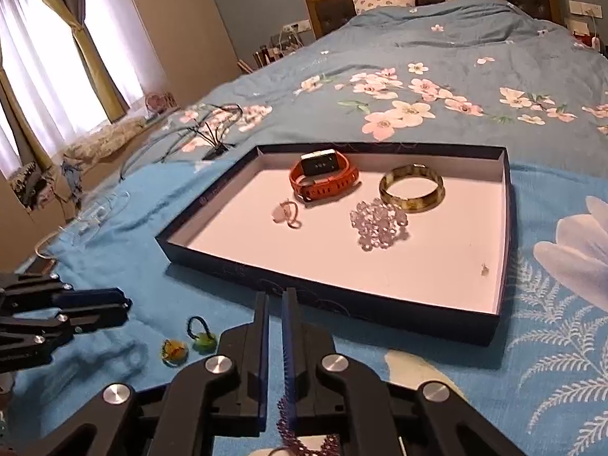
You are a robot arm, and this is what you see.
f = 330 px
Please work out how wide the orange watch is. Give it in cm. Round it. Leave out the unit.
7

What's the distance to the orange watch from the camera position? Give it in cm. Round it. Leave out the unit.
35

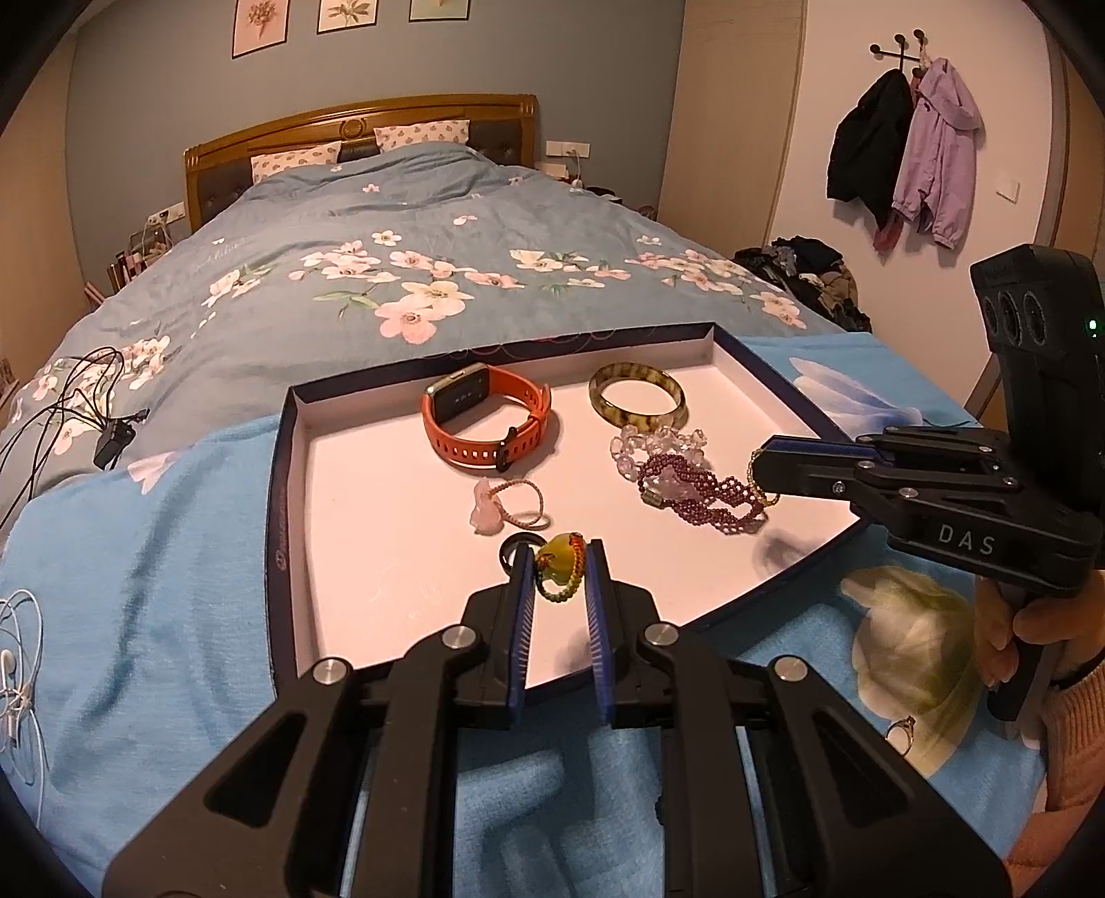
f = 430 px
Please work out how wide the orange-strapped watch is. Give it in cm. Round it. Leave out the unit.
7

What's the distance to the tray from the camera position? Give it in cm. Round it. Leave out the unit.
17

